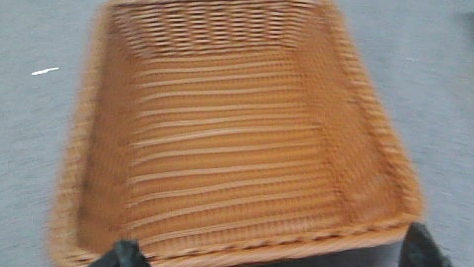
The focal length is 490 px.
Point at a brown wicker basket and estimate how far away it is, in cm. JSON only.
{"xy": [233, 141], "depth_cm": 44.0}
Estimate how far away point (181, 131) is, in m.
0.448
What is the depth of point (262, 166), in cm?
41.6
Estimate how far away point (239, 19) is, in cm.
53.1
